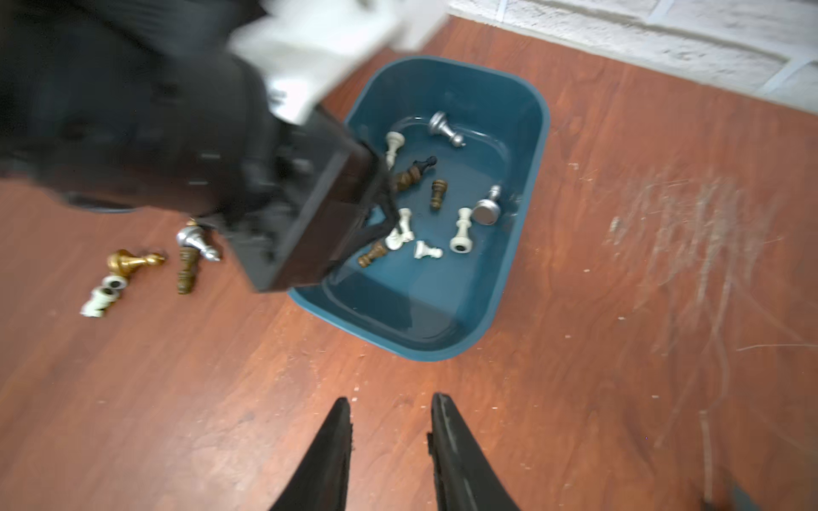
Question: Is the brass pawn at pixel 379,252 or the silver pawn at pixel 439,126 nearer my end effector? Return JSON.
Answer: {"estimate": "brass pawn"}

